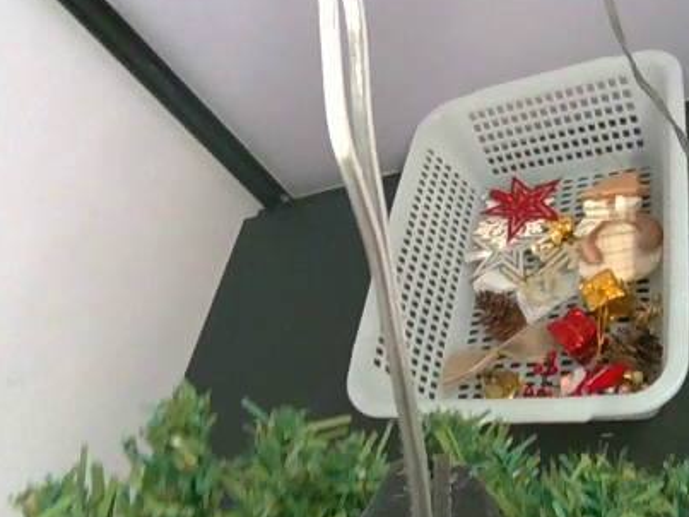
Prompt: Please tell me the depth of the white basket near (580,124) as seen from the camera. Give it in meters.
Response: 0.667 m

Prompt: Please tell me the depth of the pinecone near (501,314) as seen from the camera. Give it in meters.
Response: 0.600 m

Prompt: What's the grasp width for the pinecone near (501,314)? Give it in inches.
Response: 1.5 in

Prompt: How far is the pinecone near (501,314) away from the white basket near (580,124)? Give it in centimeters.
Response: 21.3 cm

